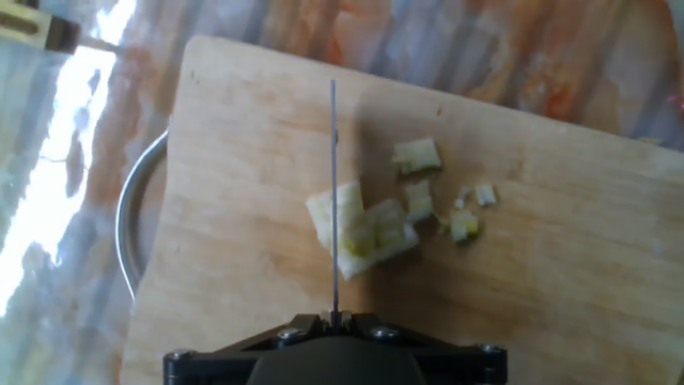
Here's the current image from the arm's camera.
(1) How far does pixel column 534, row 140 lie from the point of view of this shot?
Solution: 0.276 m
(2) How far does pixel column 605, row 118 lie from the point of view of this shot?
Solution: 0.287 m
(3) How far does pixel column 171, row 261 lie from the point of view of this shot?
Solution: 0.300 m
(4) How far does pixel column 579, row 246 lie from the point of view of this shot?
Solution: 0.281 m
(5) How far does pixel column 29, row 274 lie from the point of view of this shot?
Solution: 0.324 m
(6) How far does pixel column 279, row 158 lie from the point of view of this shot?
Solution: 0.286 m
